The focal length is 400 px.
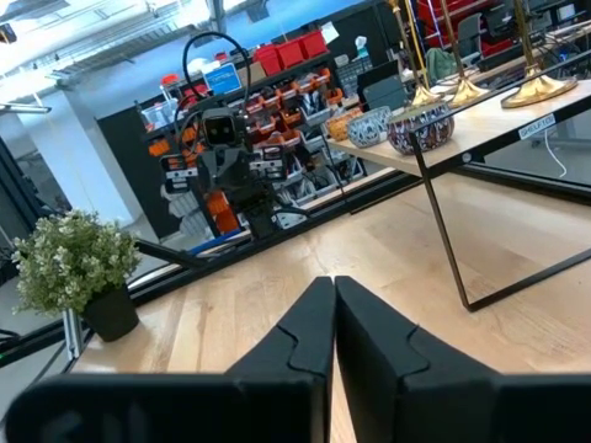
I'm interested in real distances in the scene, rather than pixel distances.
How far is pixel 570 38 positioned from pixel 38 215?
116.35 inches

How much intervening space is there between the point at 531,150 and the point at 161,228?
4038 millimetres

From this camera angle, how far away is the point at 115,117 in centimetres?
468.9

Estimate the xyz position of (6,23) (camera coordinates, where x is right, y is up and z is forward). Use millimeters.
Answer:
(-2943, 2014, 4005)

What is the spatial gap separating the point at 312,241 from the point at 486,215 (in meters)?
0.292

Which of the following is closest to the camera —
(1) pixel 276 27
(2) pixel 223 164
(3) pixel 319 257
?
(2) pixel 223 164

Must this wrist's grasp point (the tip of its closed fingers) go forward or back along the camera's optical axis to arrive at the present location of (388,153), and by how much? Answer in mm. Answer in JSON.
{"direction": "forward", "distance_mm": 323}

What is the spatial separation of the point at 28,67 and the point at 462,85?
17.851 feet

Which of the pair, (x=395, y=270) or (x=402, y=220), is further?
(x=402, y=220)

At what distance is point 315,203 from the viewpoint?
86.7cm

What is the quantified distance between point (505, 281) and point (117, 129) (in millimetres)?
5048

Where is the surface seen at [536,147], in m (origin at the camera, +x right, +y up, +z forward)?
(1.911, 0.591, 3.157)

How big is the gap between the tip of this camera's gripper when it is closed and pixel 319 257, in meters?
0.525

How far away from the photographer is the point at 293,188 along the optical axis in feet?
8.043

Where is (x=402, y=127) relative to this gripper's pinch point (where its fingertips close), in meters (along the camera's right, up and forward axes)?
(0.091, 0.108, 0.266)

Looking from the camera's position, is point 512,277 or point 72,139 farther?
point 72,139

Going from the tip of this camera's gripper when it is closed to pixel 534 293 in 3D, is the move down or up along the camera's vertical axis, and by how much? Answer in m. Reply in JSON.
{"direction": "down", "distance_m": 0.047}

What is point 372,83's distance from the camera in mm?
2334

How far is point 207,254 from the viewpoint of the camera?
2.701 feet

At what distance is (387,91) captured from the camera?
2348mm

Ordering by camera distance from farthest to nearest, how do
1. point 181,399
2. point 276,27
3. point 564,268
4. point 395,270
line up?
point 276,27, point 395,270, point 564,268, point 181,399

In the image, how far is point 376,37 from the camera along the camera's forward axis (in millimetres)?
5125

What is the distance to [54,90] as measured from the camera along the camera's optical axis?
463.4cm

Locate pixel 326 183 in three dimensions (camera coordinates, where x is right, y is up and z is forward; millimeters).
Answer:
(199, 238, 2537)

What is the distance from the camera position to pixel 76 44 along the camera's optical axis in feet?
14.938

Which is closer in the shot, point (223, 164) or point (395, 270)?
point (395, 270)

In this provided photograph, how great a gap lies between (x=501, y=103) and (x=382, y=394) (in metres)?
0.434
